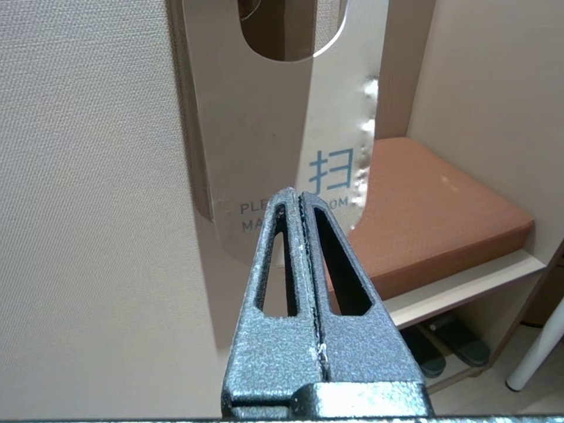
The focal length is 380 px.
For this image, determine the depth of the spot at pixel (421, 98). It's about 1049 millimetres away.
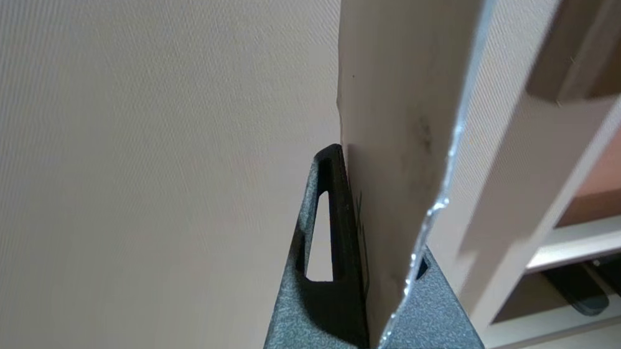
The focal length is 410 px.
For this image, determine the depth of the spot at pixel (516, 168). It's about 290 millimetres away.
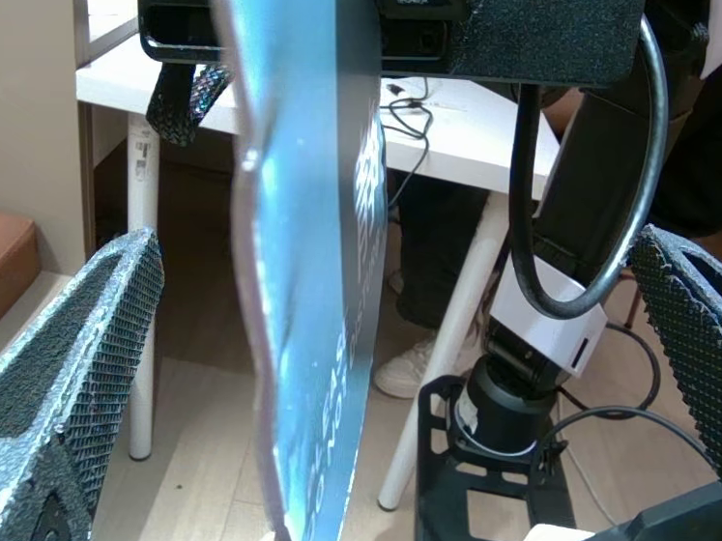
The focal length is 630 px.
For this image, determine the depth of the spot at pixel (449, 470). It's about 604 millimetres away.
